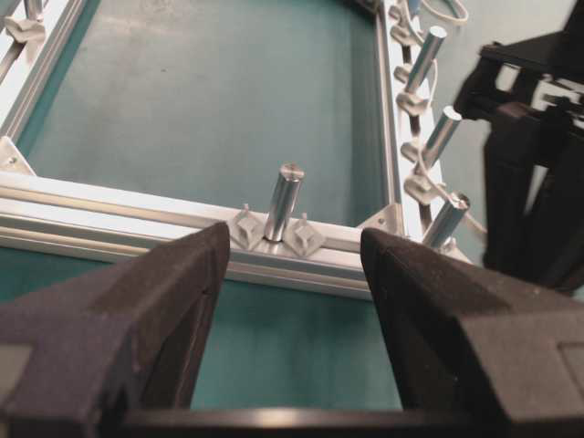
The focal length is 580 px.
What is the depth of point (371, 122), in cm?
44.8
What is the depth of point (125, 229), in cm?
30.6
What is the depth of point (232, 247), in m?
0.312
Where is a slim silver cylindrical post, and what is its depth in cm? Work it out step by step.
Location: (290, 175)
Edge pixels: (272, 199), (294, 206)
Size in the image = sqrt((294 - 272)^2 + (206 - 199)^2) = 23 px
Actual size: about 1.2 cm
Depth = focal length * actual size / size in the image = 580 * 1.2 / 23 = 30.3 cm
